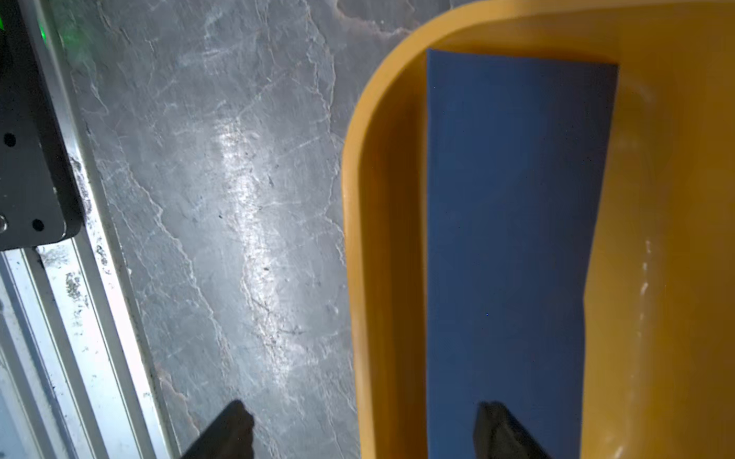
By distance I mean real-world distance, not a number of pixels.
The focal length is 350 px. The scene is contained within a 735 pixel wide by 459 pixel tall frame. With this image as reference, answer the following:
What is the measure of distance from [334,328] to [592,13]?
0.564 feet

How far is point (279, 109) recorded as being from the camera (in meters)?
0.17

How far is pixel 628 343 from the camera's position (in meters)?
0.19

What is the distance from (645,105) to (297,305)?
0.20 m

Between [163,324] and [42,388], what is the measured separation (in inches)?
3.38

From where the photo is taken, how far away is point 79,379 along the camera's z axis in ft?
0.70

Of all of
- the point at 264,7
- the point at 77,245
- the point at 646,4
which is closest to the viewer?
the point at 646,4

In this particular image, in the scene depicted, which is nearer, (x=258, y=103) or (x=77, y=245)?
(x=258, y=103)

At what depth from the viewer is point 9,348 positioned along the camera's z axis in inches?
8.17

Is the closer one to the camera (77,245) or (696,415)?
(696,415)

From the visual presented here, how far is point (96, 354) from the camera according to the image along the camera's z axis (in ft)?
0.69

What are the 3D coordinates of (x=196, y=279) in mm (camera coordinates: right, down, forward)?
(-94, 25, 195)

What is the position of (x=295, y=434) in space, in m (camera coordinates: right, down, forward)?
(-0.043, 0.114, 0.217)

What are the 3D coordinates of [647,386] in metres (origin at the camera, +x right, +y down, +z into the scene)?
(0.153, 0.079, 0.192)

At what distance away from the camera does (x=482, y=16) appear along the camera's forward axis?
0.336ft

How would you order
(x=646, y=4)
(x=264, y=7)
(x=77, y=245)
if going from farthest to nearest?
(x=77, y=245) → (x=264, y=7) → (x=646, y=4)

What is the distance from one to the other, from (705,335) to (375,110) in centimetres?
17.7

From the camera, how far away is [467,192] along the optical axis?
0.12 meters

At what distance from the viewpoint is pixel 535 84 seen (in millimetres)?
126

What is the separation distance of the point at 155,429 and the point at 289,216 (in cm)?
15.3

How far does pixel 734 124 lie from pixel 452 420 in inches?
5.94

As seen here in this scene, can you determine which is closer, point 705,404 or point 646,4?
point 646,4

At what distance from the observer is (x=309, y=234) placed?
18.7cm
